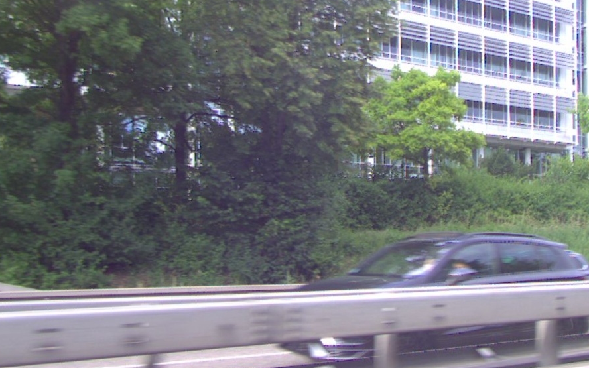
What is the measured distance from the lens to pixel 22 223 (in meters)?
15.1

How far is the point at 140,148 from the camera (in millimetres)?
17101

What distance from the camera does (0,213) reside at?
15173mm

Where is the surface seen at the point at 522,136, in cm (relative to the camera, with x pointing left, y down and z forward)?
(-1764, -351, 5185)

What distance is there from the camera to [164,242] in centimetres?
1835

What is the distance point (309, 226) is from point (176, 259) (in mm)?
4091

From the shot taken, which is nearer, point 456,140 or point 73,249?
point 73,249

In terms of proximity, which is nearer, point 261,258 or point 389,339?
point 389,339

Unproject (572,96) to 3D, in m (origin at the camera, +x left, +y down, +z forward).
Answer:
(-22.20, -6.65, 53.81)

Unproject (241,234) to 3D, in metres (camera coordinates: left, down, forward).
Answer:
(1.49, 1.36, 18.21)

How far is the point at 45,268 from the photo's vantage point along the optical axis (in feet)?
49.7

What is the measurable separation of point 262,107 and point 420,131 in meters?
12.3

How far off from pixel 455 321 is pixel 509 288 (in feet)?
1.43

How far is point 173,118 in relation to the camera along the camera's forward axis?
1571 centimetres

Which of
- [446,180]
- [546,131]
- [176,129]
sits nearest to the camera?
[176,129]

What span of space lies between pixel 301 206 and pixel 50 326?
9201 millimetres

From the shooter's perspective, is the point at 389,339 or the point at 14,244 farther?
the point at 14,244

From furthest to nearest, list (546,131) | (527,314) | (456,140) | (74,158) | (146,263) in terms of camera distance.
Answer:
(546,131)
(456,140)
(146,263)
(74,158)
(527,314)

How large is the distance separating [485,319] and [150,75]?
12.6m

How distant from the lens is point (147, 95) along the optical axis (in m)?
15.4

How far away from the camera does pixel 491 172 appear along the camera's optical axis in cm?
3571

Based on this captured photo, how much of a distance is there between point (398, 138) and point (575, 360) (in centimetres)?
2692

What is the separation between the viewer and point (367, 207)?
3069cm
